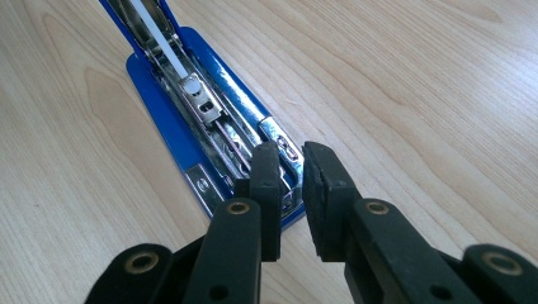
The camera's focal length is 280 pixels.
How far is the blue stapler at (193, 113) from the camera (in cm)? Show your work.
True span ~ 5.3 cm
Opposite edges: (161, 133), (241, 84)
Span in pixels = sqrt((241 - 161)**2 + (133 - 84)**2) = 94 px
Distance from the camera = focal length * true span / span in pixels = 280 * 5.3 / 94 = 15.8 cm
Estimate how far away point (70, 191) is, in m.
0.149
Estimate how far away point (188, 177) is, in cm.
14.6
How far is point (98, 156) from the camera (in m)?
0.155
